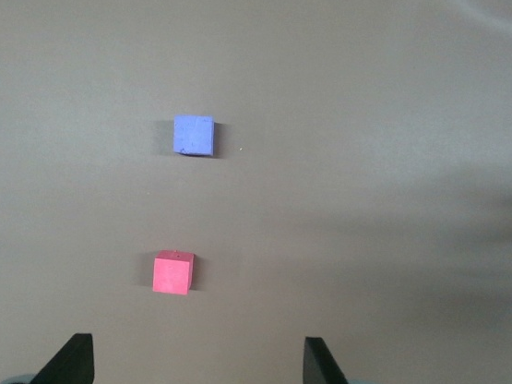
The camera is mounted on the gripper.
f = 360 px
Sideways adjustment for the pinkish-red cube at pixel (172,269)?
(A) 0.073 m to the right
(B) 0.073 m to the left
(B) 0.073 m to the left
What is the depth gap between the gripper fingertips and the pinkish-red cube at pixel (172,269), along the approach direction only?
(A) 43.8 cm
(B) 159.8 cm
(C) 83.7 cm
(A) 43.8 cm
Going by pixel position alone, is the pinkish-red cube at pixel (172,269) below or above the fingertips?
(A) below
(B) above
(B) above
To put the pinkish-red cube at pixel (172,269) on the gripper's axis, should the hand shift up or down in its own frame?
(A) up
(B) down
(B) down
